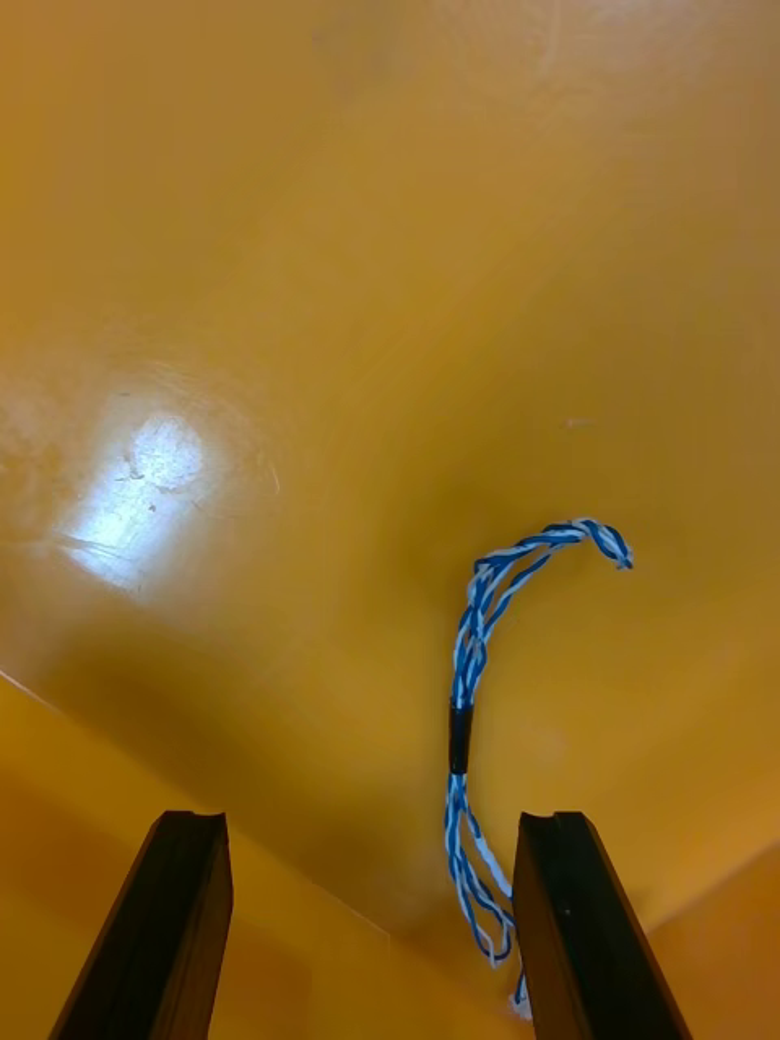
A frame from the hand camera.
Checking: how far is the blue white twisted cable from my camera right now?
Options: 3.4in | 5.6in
5.6in
